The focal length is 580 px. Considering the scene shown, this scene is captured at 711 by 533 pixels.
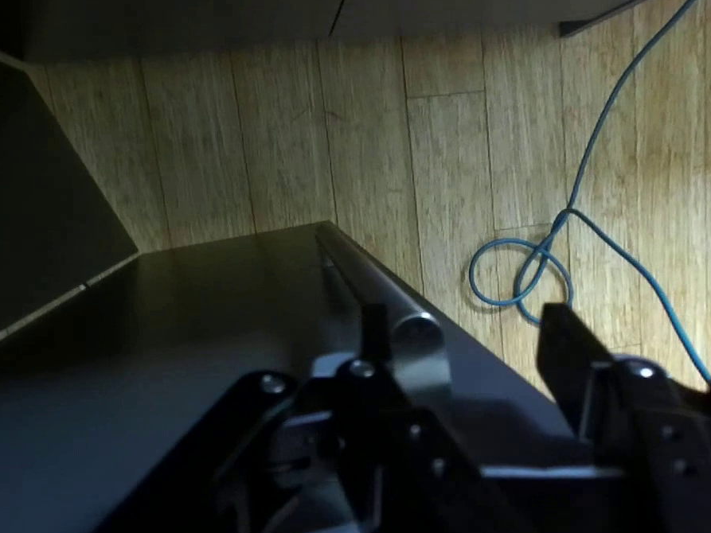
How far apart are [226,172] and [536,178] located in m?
0.53

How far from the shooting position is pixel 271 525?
11.3 centimetres

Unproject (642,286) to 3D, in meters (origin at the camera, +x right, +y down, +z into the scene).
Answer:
(0.533, 0.038, 1.085)

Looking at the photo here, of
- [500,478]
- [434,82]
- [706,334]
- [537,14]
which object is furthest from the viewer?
[706,334]

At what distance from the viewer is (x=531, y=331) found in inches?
41.87

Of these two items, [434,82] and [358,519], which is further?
[434,82]

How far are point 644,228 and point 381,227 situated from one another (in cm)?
49.0

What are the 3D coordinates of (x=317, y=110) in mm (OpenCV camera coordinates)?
(-62, -254, 955)

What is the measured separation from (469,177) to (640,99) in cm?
34.0

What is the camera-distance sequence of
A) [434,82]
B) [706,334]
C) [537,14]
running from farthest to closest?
1. [706,334]
2. [434,82]
3. [537,14]

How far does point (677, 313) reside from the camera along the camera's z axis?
1.10 metres

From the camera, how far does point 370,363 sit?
129 mm

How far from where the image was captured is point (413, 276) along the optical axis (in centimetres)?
101.6

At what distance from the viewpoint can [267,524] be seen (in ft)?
0.37

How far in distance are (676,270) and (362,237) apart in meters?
0.60

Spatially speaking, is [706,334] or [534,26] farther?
[706,334]

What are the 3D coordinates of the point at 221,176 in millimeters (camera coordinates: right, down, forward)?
(-217, -146, 948)

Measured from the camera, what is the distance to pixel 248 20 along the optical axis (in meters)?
0.70

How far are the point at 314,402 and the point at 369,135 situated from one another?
0.89 m

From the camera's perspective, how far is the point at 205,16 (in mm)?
652

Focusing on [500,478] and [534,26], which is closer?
[500,478]

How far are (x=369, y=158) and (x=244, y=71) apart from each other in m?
0.24

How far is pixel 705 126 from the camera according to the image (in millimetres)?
1061
